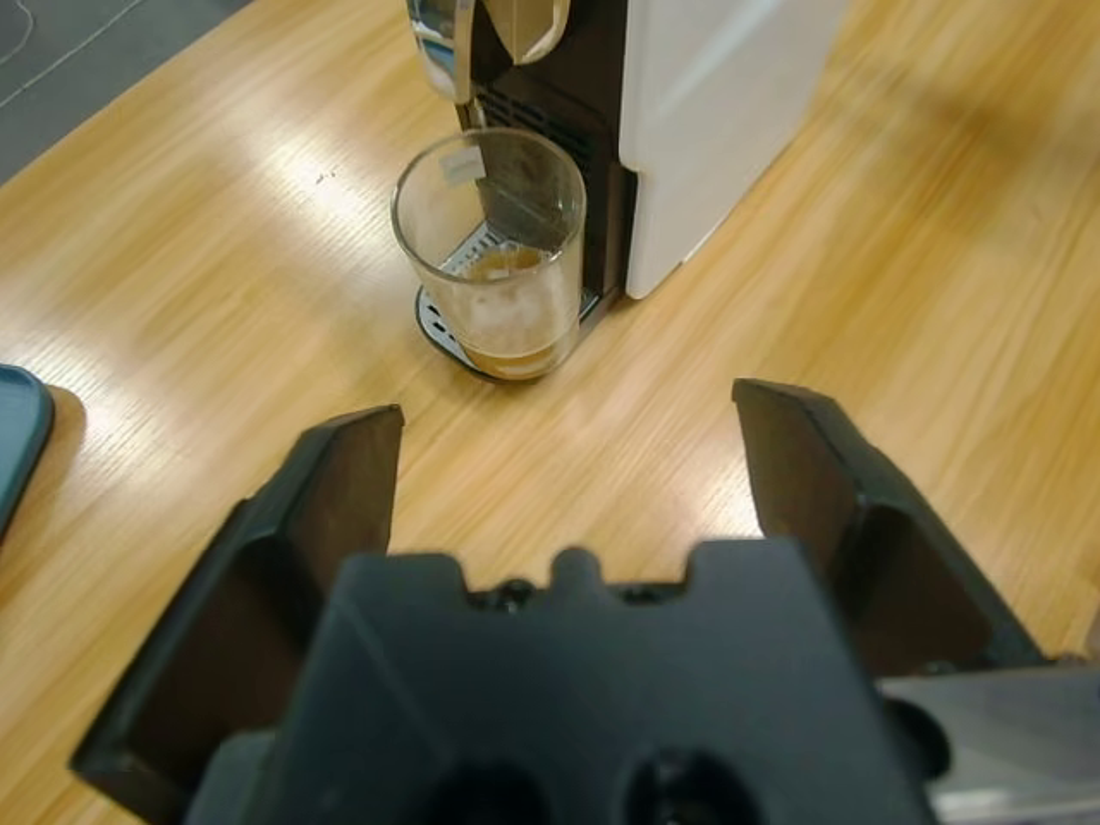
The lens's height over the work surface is 25.3cm.
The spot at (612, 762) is 20.6cm above the work surface.
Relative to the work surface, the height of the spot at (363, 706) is 20.3cm.
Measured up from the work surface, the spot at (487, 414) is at 0.0cm.
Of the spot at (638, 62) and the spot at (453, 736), the spot at (638, 62) is lower.
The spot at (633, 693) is 20.3cm above the work surface.
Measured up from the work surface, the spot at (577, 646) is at 20.1cm.
